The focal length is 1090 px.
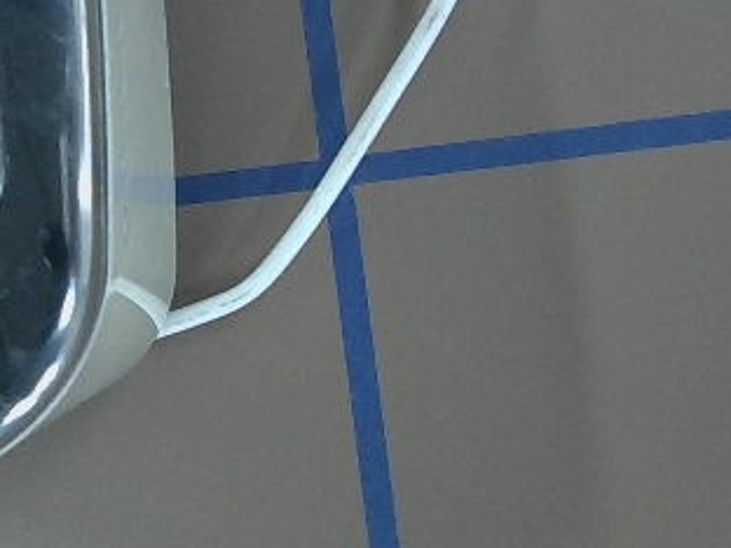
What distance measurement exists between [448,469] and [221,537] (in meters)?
0.079

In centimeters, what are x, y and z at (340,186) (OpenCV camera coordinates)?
(-0.8, -2.9, 35.9)

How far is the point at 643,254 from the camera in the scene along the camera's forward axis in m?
0.376

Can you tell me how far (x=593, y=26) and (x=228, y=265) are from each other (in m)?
0.146

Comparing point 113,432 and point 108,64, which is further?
point 113,432

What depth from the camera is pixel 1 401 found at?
182mm

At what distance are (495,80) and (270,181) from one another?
83 millimetres

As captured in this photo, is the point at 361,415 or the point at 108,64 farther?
the point at 361,415

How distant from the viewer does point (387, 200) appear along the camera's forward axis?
368 millimetres

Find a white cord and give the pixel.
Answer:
(415, 55)

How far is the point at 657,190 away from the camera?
1.235 feet

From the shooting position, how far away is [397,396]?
1.210 feet

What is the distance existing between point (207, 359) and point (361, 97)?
0.337ft

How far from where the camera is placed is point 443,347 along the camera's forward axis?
37.0 cm

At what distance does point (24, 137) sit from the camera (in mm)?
182

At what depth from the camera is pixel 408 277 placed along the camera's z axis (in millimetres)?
369

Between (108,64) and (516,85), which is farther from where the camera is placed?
(516,85)

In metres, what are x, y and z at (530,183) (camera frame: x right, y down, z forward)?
(0.055, -0.030, 0.373)
